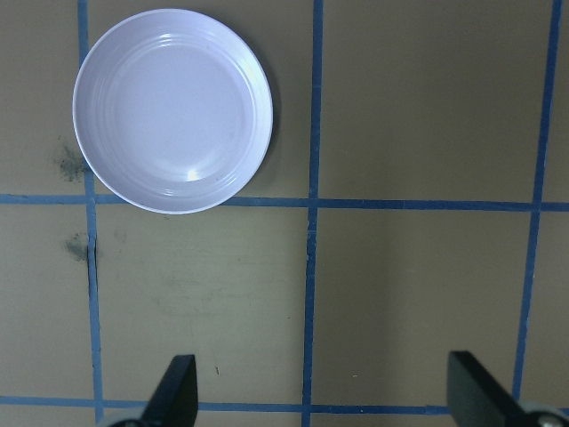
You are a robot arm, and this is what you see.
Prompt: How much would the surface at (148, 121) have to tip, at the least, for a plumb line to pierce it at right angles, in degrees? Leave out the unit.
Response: 2

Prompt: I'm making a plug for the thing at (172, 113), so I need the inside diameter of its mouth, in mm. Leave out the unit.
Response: 185

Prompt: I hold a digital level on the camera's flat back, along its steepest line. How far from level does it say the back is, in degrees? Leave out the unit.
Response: 8

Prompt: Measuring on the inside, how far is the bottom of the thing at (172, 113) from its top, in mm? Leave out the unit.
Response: 22

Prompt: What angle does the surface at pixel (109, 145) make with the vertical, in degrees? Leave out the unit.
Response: 60

